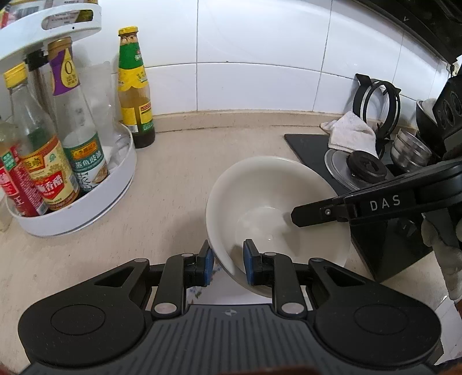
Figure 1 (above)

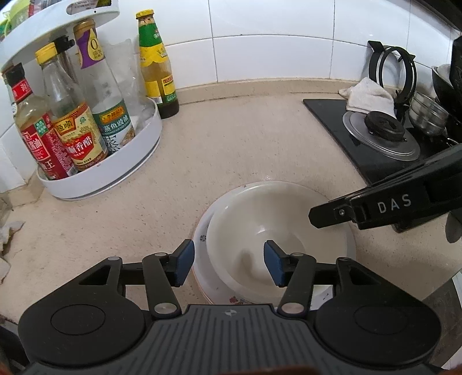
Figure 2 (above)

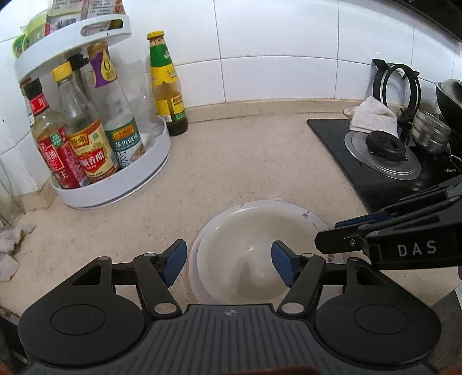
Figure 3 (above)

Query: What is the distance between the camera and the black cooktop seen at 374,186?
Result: Approx. 323 mm.
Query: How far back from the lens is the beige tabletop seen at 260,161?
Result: Approx. 410 mm.
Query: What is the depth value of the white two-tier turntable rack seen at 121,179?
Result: Approx. 338 mm.
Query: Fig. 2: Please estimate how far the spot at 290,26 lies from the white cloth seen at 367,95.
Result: Approx. 277 mm.
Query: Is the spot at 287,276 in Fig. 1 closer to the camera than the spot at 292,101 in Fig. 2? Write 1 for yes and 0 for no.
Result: 1
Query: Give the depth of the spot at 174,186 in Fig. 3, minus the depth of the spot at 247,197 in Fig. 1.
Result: 198 mm.
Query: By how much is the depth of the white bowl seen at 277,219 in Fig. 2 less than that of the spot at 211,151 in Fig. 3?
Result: 245 mm.
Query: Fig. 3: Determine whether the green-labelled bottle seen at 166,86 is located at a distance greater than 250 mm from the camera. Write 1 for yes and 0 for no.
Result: 1
